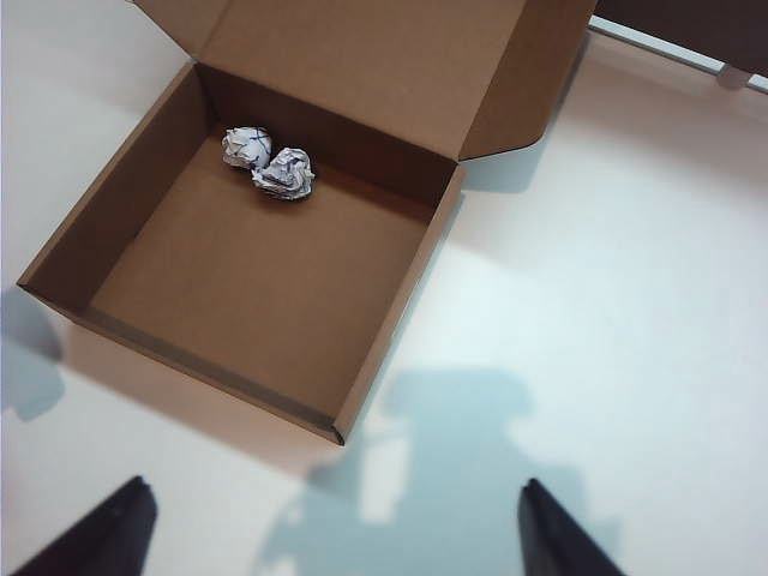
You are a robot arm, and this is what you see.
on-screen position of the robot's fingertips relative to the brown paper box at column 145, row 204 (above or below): below
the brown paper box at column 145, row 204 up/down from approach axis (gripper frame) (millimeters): down 72
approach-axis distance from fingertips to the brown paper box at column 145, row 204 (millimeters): 296
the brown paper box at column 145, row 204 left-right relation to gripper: left
